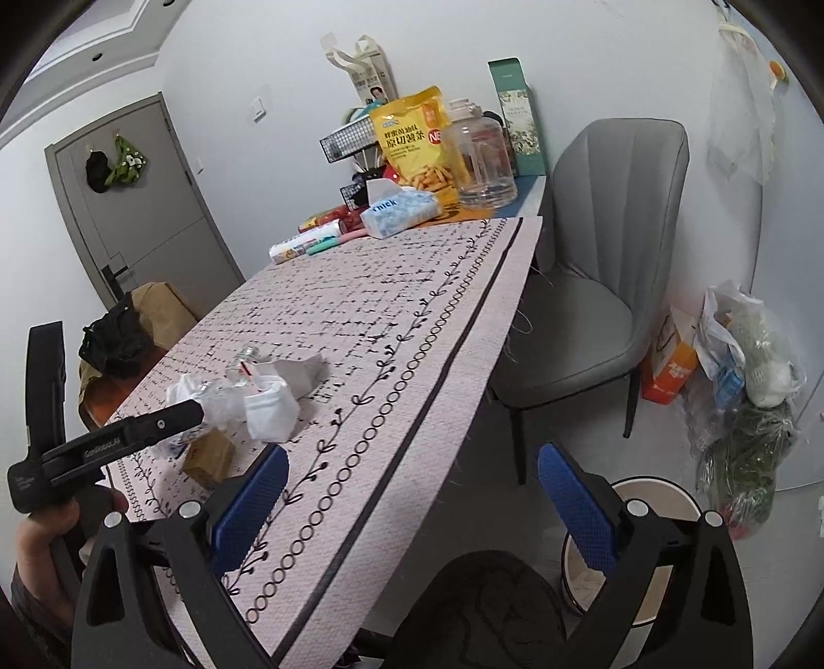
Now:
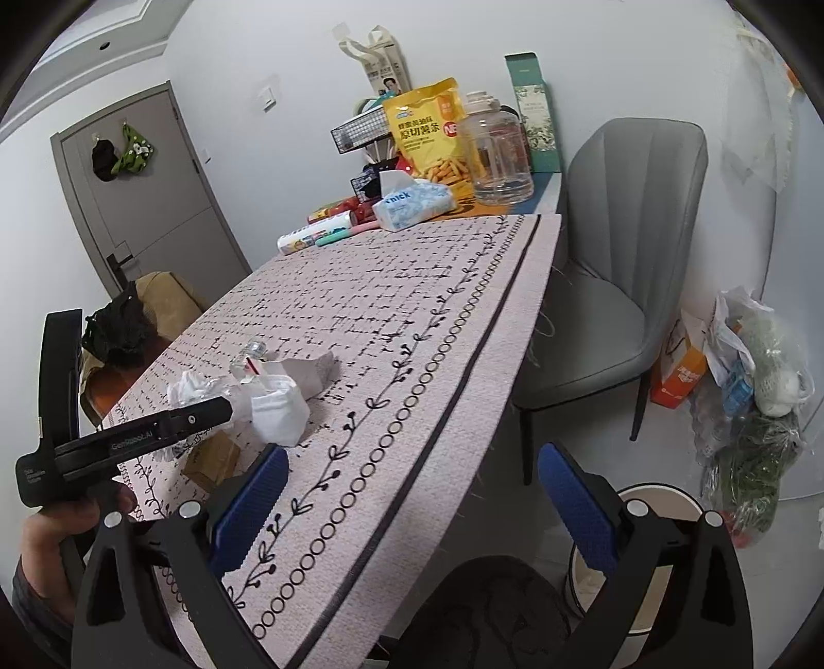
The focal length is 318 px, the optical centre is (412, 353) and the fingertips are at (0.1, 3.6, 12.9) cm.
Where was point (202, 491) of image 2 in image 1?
[200, 488]
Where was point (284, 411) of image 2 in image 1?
[275, 408]
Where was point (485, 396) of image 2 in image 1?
[463, 390]
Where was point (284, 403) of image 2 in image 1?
[274, 400]
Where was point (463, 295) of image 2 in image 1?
[445, 297]
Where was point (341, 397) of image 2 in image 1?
[329, 395]
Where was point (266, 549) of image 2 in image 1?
[260, 537]
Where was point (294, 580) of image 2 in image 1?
[285, 565]
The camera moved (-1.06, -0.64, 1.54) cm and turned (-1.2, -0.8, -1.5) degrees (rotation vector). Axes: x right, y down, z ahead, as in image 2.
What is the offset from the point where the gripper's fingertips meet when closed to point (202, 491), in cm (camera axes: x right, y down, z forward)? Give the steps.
Match in image 1: (200, 488)
Lens distortion: too large to triangulate
Estimated depth ≈ 20.6 cm
Right of the camera ≈ -17.7 cm
Down from the camera ≈ 11.7 cm
From the fingertips = (right, down, depth) - fingertips = (-17.7, 11.7, 20.6) - (0.1, 3.6, 12.9) = (-17.8, 8.1, 7.7) cm
Would the fingertips close on that exact spot? no
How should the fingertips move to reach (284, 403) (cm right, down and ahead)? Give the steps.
Match in image 1: (274, 400)
Lens distortion: too large to triangulate
Estimated depth ≈ 20.8 cm
Right of the camera ≈ -9.0 cm
Down from the camera ≈ 3.5 cm
From the fingertips = (right, down, depth) - fingertips = (-9.0, 3.5, 20.8) - (0.1, 3.6, 12.9) = (-9.1, -0.1, 7.9) cm
Would the fingertips close on that exact spot? no
